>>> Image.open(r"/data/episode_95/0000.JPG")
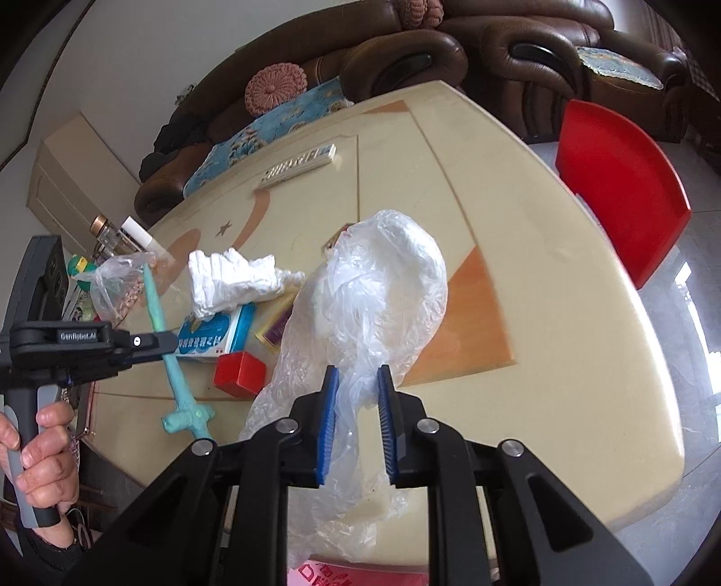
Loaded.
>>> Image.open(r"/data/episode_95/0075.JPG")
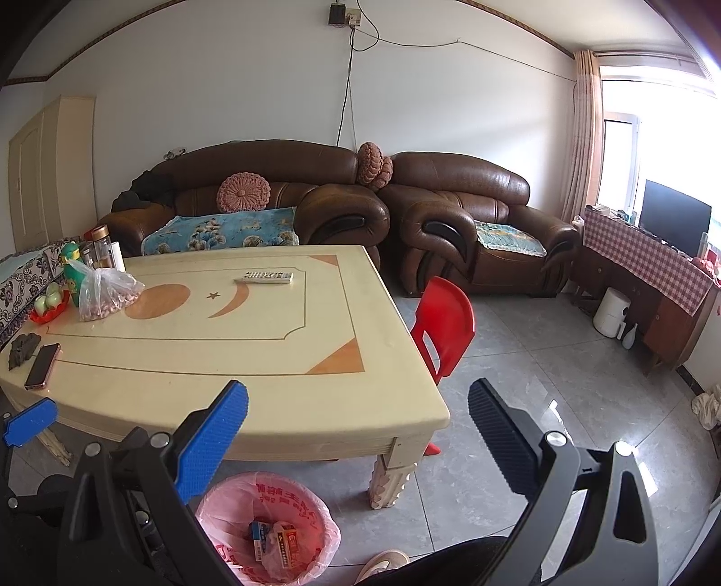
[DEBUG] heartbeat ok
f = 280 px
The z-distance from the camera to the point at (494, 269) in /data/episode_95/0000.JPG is 186 mm.
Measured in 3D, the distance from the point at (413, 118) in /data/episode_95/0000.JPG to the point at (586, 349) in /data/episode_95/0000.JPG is 430 mm.
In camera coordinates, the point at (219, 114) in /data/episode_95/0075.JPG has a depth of 1622 mm.
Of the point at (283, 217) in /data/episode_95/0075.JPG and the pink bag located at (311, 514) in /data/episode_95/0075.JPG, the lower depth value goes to the pink bag located at (311, 514) in /data/episode_95/0075.JPG.
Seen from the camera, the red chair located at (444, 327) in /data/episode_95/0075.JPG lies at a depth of 718 mm.
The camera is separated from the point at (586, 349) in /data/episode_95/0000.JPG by 127 mm.
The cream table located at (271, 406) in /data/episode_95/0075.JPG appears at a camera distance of 388 mm.
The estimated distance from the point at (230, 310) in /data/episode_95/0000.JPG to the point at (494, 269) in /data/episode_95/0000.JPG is 229 mm.
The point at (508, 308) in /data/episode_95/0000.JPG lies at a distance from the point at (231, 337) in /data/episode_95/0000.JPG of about 223 mm.
